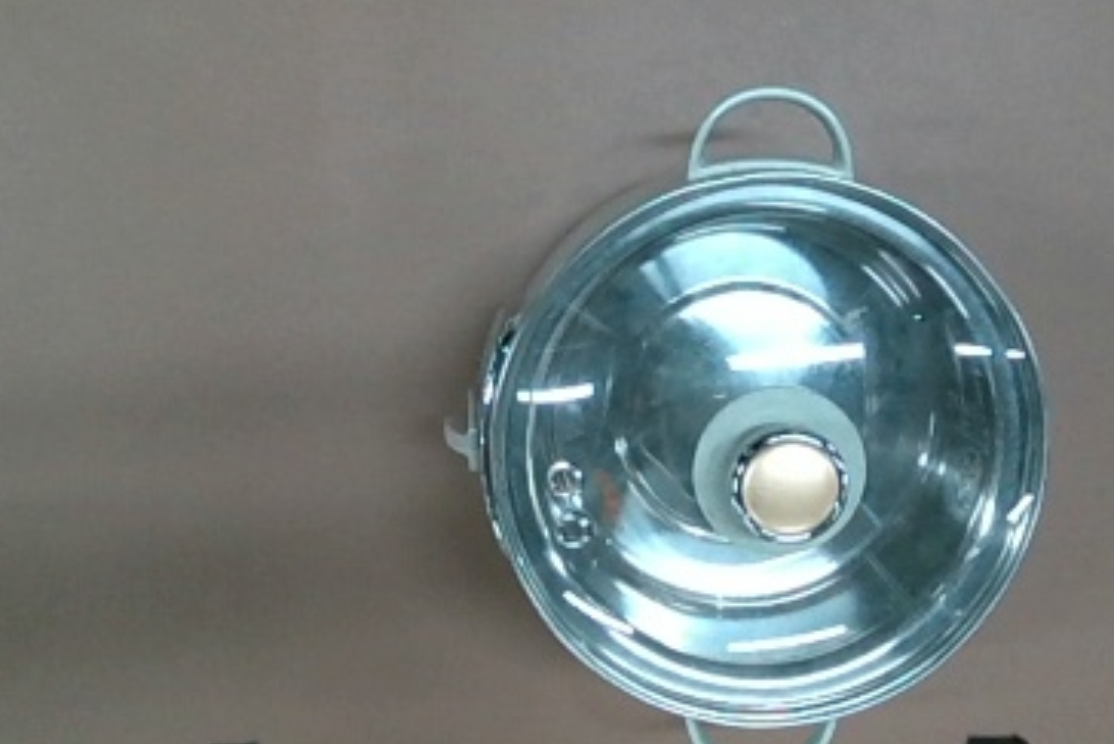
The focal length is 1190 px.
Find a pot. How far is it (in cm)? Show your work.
Location: (754, 433)
Endpoints: (561, 641), (963, 246)
Size in pixels = √((963 - 561)² + (641 - 246)²) = 564 px
Actual size ≈ 24.1 cm
Depth = focal length × actual size / size in pixels = 1190 × 24.1 / 564 = 50.8 cm
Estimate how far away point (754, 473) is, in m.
0.454
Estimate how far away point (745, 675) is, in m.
0.521
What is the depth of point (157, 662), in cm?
62.5
